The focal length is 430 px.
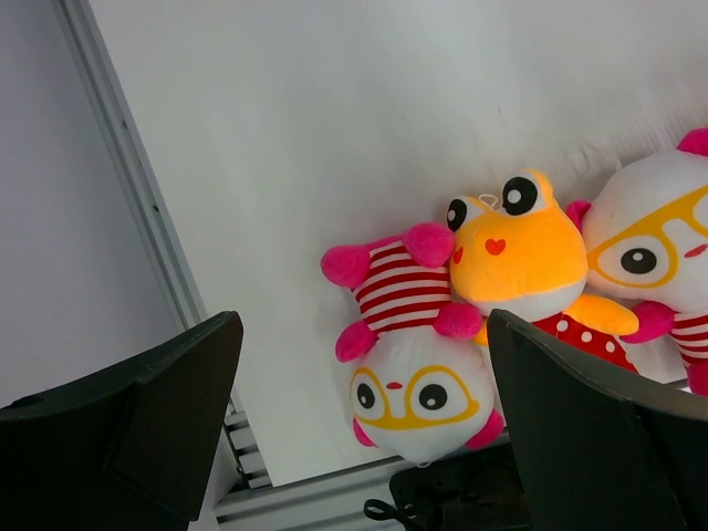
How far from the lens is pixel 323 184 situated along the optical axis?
1.392ft

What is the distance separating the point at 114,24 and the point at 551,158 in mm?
478

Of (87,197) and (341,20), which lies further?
(87,197)

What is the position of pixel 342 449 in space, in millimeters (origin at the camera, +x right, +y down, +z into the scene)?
(-18, 188, 442)

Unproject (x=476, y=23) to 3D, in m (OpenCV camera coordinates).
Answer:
(0.103, -0.214, 0.379)

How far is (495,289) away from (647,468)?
0.850 feet

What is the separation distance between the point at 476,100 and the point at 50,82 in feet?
1.506

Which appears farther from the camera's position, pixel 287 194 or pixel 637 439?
pixel 287 194

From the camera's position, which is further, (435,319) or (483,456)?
(483,456)

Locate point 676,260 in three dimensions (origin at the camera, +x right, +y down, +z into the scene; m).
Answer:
(0.211, -0.004, 0.285)

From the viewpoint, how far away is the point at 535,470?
107 millimetres

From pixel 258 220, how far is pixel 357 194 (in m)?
0.109

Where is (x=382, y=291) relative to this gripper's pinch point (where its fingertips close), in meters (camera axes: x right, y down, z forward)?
(0.017, 0.002, 0.206)

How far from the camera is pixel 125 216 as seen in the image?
506mm

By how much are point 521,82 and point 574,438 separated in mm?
361

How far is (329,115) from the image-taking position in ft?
1.370

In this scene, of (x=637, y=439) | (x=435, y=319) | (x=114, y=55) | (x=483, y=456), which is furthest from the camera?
(x=114, y=55)

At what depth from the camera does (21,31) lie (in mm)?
464

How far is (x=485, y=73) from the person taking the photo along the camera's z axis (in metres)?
0.381

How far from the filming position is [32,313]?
1.215 feet

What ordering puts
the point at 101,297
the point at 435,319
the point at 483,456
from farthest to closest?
1. the point at 101,297
2. the point at 483,456
3. the point at 435,319

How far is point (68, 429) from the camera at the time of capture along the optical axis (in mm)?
64

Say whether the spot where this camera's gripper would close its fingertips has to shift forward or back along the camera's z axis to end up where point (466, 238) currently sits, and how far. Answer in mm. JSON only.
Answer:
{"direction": "forward", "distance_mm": 190}

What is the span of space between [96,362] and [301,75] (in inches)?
13.43

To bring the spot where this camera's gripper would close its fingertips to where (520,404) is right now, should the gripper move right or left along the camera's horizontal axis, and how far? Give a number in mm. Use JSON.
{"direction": "right", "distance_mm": 43}

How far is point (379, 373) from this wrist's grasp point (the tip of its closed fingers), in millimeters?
207

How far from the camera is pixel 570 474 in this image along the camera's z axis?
0.089 m
